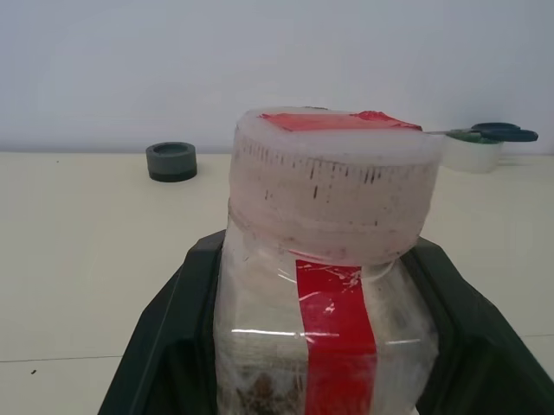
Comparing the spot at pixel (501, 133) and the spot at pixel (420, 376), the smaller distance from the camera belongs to the spot at pixel (420, 376).
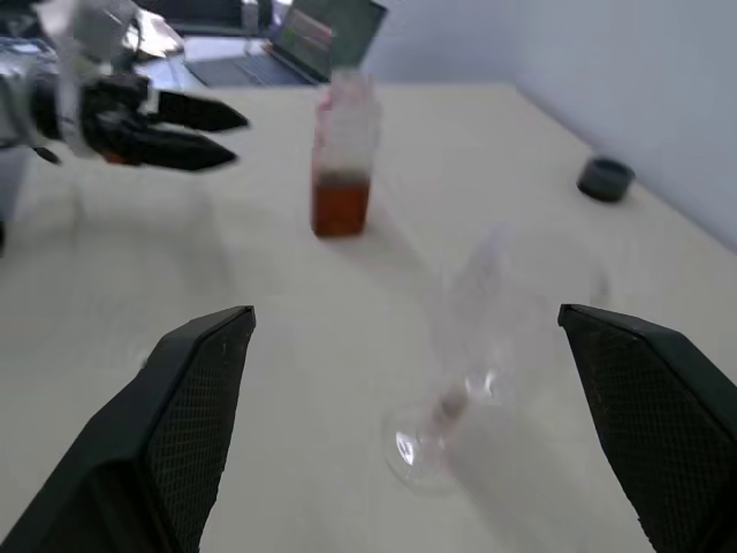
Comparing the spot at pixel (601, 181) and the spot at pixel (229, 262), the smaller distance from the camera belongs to the spot at pixel (229, 262).
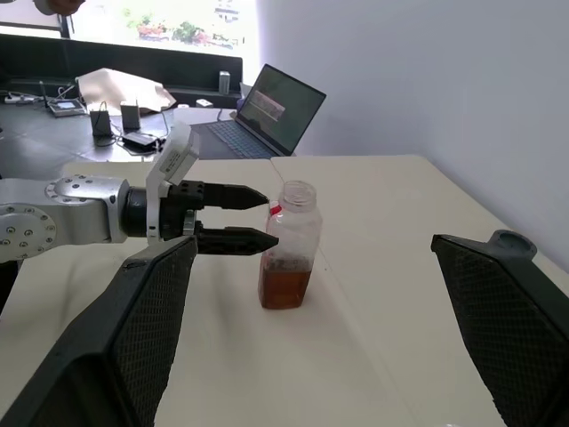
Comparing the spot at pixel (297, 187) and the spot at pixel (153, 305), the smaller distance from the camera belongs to the spot at pixel (153, 305).
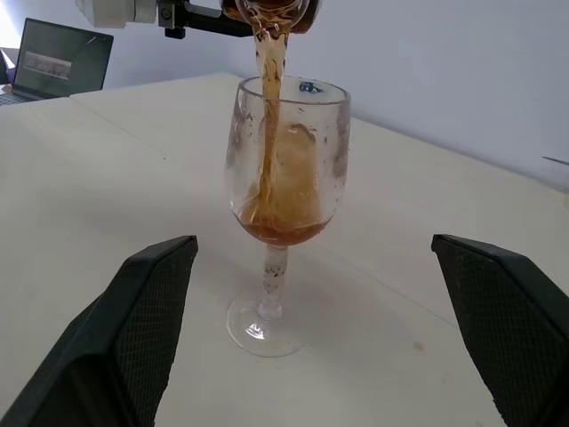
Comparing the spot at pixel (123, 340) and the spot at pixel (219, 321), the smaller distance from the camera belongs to the spot at pixel (123, 340).
